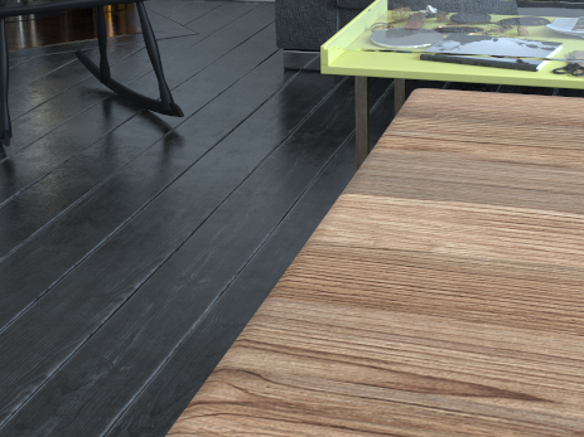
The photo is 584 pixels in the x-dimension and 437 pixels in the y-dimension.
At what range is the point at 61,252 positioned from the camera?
246 cm

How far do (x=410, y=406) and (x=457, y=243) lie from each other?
0.62ft

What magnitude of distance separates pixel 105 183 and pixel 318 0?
1207 millimetres

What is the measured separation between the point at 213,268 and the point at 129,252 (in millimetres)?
212

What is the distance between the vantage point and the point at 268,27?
4.48 m

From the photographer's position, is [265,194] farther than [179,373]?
Yes

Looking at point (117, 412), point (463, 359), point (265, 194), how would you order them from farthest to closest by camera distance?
point (265, 194) → point (117, 412) → point (463, 359)

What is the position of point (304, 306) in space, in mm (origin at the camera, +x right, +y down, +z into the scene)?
(7, 49, 637)

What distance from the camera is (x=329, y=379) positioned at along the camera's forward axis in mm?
564

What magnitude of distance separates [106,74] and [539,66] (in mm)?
1670

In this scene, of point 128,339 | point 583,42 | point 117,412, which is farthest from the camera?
point 583,42

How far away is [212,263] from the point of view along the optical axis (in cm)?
239

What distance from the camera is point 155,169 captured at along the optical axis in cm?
294

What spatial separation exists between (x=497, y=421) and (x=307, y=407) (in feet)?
0.29

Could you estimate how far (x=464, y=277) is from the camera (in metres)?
0.67

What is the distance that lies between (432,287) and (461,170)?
0.19 m

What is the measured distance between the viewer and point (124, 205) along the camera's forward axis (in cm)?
270

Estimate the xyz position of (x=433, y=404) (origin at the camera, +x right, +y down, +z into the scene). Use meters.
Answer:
(0.07, 0.09, 0.54)

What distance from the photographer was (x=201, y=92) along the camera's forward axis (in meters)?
3.61

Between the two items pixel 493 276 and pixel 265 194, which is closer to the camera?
pixel 493 276

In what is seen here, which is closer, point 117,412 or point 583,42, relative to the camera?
point 117,412

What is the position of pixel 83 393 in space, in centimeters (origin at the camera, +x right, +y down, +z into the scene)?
(-35, 29, 192)

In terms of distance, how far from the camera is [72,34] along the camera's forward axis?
174 inches
